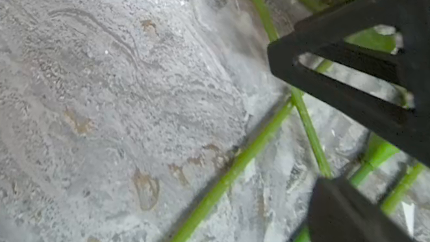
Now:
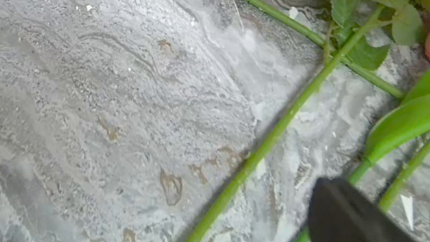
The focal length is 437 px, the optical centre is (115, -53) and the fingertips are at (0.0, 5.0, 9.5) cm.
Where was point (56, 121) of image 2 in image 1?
[15, 110]
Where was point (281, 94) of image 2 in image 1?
[277, 86]
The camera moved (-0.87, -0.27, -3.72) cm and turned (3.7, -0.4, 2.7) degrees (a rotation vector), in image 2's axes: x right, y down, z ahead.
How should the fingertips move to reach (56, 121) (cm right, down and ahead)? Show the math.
In image 1: (15, 110)
Lens distortion: small
Corrected for the turn = (15, 110) rotated by (-3.7, 0.4, -2.7) degrees = (24, 147)
Parallax in x = 24 - 56 = -32 px
Pixels from centre = 24 - 115 = -91 px
Depth = (focal length × move right - pixels from centre × move ahead) / parallax = (437 × (-0.87) - (-91) × (-3.72)) / (-32) = (-380.19 - 338.52) / (-32) = -718.71 / (-32) = 22.5 cm
Right of the camera ≈ -3.0 cm
Down from the camera ≈ 8.4 cm
Offset = (right, down, depth) - fingertips = (-3.0, 8.4, 22.5) - (0.0, 5.0, 9.5) = (-3.0, 3.4, 13.0) cm
Between the fingers? no
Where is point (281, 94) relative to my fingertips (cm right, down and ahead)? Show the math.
In image 1: (277, 86)
Lens distortion: small, but non-square pixels can throw off triangulation
Estimated depth ≈ 28.2 cm
Right of the camera ≈ 10.7 cm
Down from the camera ≈ 8.8 cm
Offset = (right, down, depth) - fingertips = (10.7, 8.8, 28.2) - (0.0, 5.0, 9.5) = (10.7, 3.8, 18.7) cm
Between the fingers? no
